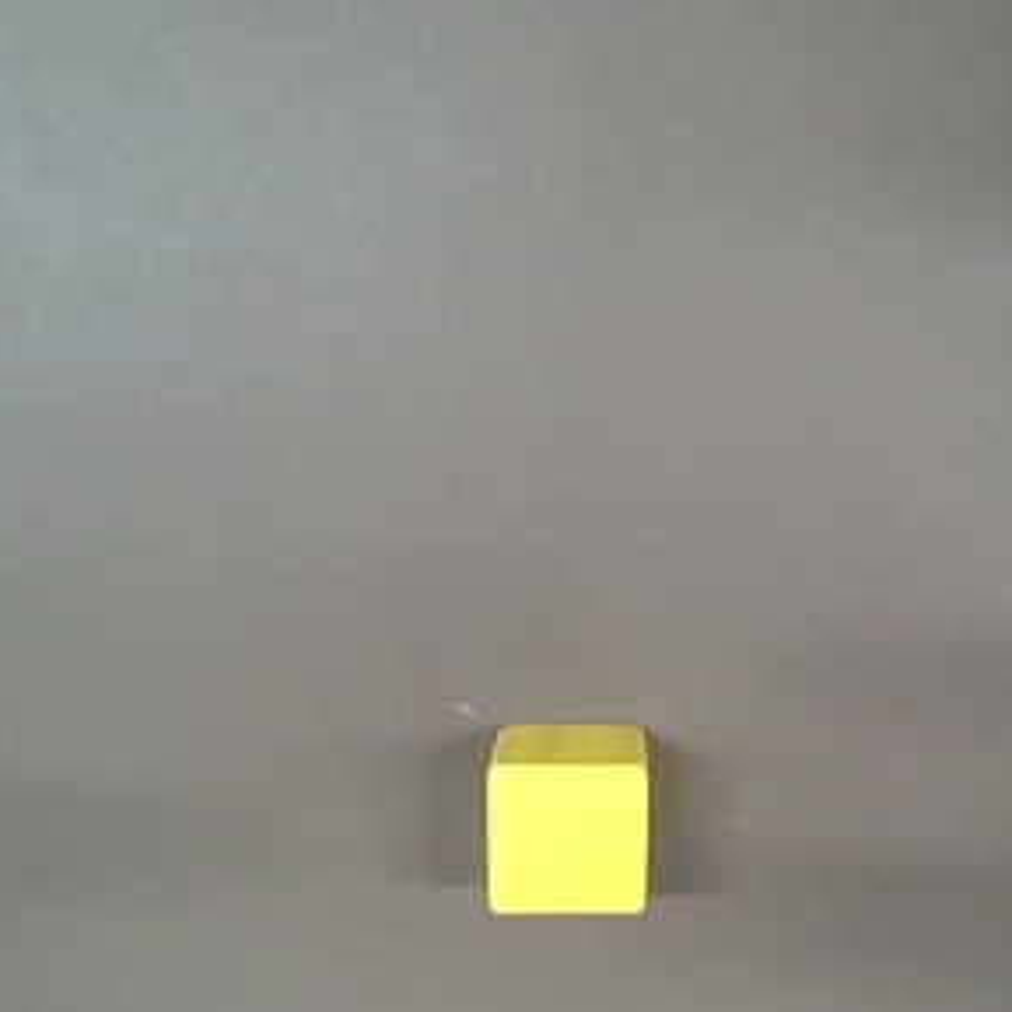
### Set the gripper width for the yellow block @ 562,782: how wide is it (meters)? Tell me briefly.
Something like 0.049 m.

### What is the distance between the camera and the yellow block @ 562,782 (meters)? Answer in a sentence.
I'd estimate 0.419 m.

